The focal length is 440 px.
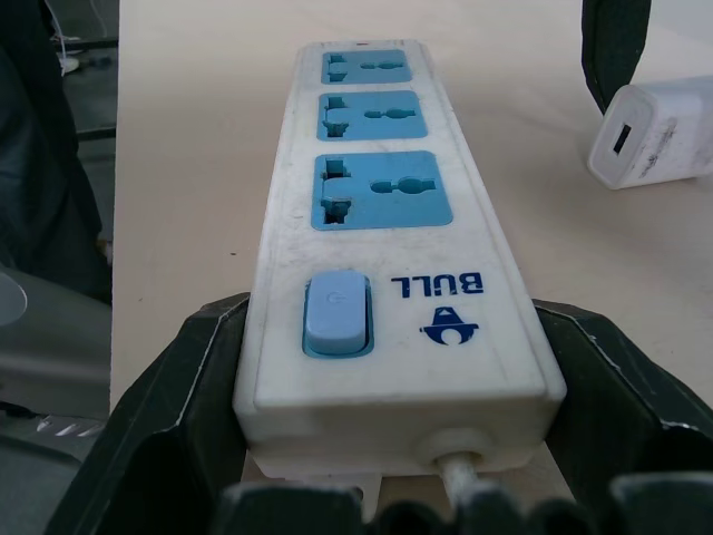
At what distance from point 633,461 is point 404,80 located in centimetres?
12.5

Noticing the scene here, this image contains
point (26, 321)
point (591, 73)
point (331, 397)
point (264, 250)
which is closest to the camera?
point (331, 397)

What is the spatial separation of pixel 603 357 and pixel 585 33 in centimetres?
12.5

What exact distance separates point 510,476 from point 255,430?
0.048 meters

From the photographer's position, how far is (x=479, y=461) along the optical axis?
0.248ft

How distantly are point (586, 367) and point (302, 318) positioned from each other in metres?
0.045

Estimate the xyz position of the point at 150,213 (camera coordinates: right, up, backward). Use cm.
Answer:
(-5.8, 1.6, -12.7)

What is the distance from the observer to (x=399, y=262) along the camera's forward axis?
0.272 feet

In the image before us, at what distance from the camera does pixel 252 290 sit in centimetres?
8.1

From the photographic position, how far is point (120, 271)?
0.366 ft

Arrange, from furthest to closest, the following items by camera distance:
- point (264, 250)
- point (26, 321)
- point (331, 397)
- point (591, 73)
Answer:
1. point (26, 321)
2. point (591, 73)
3. point (264, 250)
4. point (331, 397)

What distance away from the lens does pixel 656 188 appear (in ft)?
0.482

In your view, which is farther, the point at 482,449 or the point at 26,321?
the point at 26,321

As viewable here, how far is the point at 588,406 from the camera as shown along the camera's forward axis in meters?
0.065

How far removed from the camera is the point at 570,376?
0.069m

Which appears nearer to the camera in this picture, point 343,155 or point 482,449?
point 482,449

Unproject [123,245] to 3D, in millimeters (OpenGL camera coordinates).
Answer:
(-62, 6, -119)

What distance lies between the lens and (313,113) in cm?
13.0

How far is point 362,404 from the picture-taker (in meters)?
0.065

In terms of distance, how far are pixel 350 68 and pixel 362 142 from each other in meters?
0.048

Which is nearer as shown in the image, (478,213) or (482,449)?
(482,449)

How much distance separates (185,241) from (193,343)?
57 millimetres

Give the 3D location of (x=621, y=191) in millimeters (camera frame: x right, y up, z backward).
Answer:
(90, 26, -145)
